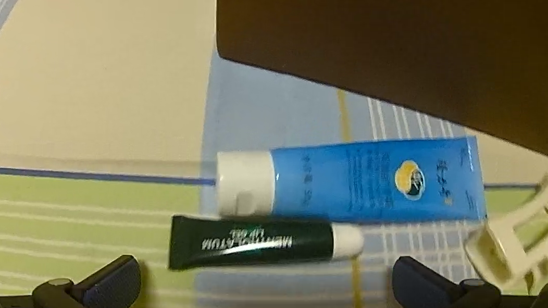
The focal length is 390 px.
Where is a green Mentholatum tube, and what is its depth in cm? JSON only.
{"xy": [260, 246], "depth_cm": 15.7}
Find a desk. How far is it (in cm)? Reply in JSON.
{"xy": [62, 51], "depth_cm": 19.7}
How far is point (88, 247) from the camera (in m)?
0.156
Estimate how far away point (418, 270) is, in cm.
12.0
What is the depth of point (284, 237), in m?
0.158
